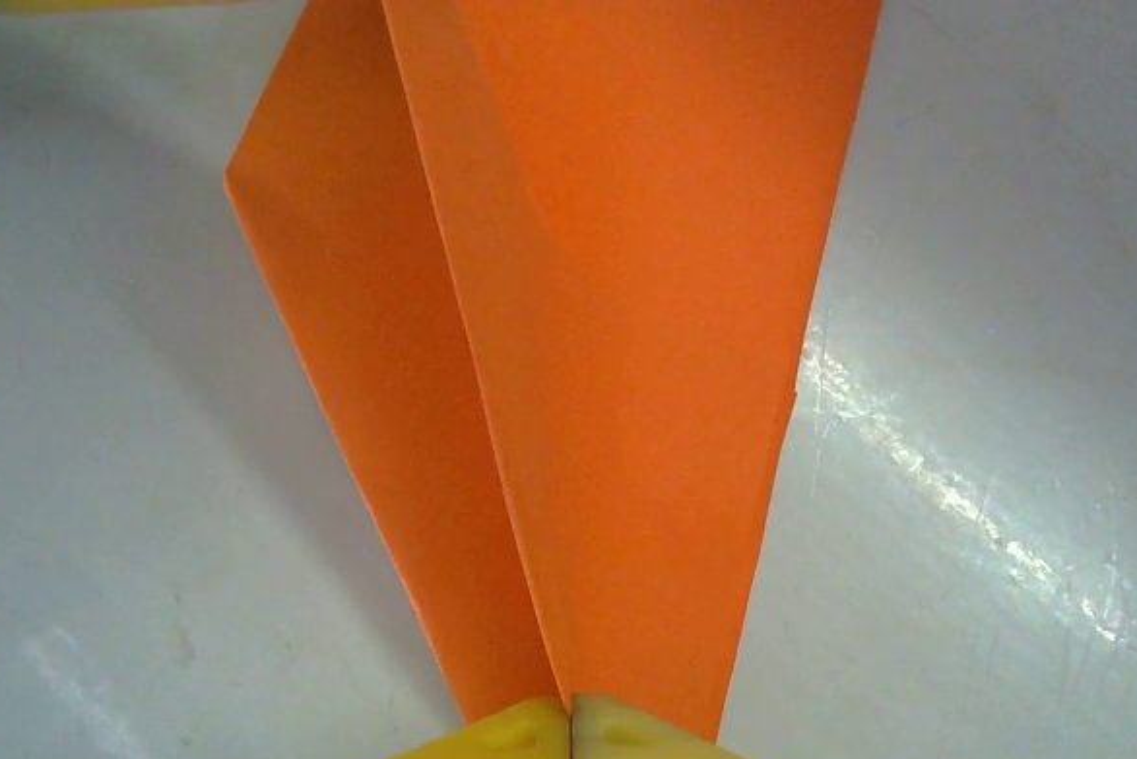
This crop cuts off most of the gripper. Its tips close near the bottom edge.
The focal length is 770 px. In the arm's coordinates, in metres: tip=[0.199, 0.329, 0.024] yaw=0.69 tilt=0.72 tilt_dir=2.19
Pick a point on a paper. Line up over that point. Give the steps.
Paper: at (664, 369)
Going straight down, the gripper lands at: (565, 730)
Offset right in the picture ≈ 0.014 m
Offset up in the picture ≈ 0.053 m
Picture right, in the arm's axes = (cos(yaw), sin(yaw)) = (cos(0.69), sin(0.69)) = (0.771, 0.637)
Picture up, in the arm's axes = (-sin(yaw), cos(yaw)) = (-0.637, 0.771)
Move = offset right · picture right + offset up · picture up = 0.014 · (0.771, 0.637) + 0.053 · (-0.637, 0.771) = (-0.023, 0.050) m
New position = tip + move = (0.199, 0.329) + (-0.023, 0.050) = (0.176, 0.379) m
Distance to move = √((-0.023)² + 0.050²) = 0.055 m
Lined up before the move (within 0.02 m)? 0.055 ≥ 0.02, so no
